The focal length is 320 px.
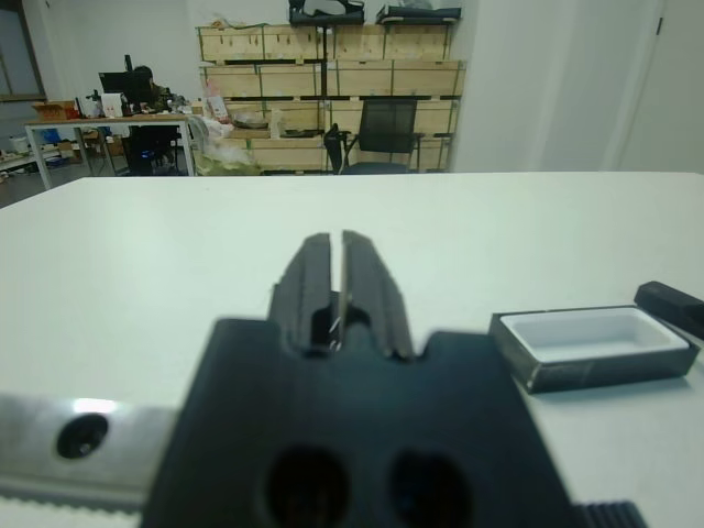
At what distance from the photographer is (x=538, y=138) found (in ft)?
7.338

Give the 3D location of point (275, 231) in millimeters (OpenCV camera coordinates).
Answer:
(-73, -43, 412)

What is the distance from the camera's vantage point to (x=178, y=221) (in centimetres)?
45.0

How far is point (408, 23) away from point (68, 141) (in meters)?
4.024

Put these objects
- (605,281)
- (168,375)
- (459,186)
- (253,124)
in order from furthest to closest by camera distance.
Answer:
1. (253,124)
2. (459,186)
3. (605,281)
4. (168,375)

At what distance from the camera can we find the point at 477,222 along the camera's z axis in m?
0.431

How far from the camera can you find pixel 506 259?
0.335 meters

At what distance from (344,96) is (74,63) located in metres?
3.176

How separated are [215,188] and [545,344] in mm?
568

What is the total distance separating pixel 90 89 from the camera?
3.546 m

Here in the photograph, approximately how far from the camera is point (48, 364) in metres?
0.211

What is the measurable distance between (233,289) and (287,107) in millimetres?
2722

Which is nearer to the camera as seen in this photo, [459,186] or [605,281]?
[605,281]

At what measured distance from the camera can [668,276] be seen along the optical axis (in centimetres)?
29.8

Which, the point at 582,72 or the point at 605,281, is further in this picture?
the point at 582,72

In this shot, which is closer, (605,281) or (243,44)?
(605,281)

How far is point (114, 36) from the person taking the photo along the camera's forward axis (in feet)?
10.770

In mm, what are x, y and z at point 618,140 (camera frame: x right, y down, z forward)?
(1923, -844, 2147)

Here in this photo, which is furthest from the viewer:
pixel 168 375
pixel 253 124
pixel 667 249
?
pixel 253 124

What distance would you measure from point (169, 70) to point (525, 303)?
4.131m

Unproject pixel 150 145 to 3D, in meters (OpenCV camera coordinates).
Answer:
(-1.833, -1.204, 3.254)

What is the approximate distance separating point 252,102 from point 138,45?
1.709 meters

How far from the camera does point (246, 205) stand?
0.512 meters
